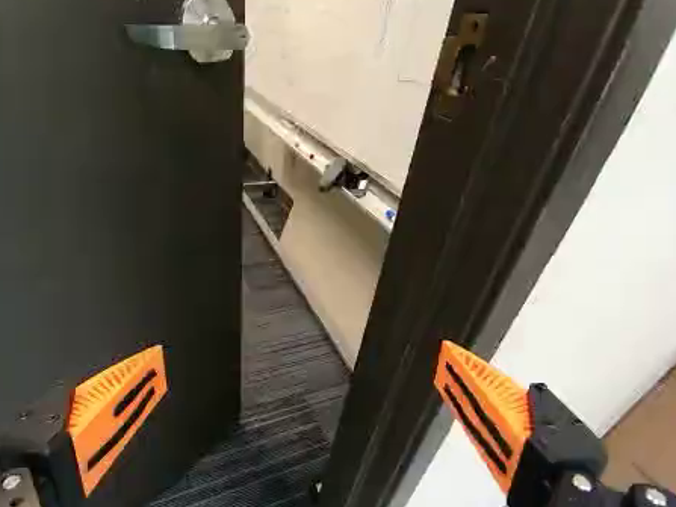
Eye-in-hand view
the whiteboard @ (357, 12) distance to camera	87.5 cm
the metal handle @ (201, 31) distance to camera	41.1 cm
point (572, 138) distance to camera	22.6 cm
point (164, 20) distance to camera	41.7 cm
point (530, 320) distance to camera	34.4 cm
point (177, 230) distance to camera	55.2 cm
